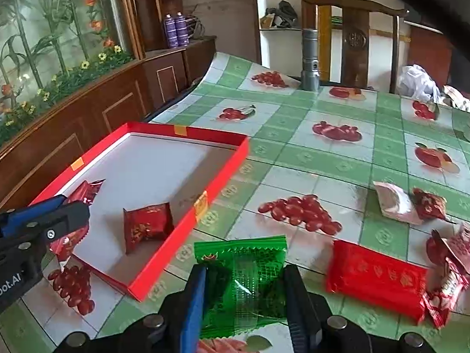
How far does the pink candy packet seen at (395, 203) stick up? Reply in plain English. It's 2.4cm tall.
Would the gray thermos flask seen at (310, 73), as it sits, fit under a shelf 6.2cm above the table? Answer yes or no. No.
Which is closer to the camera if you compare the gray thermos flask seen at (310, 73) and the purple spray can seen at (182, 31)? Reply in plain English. I'd say the gray thermos flask.
